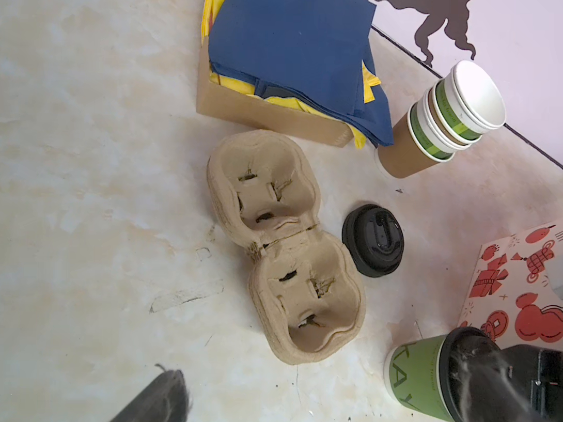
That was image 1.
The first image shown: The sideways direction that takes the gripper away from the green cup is left.
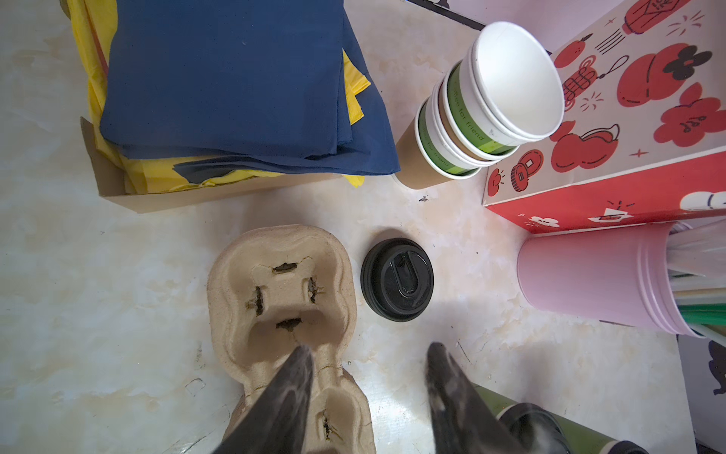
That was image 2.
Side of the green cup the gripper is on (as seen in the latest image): left
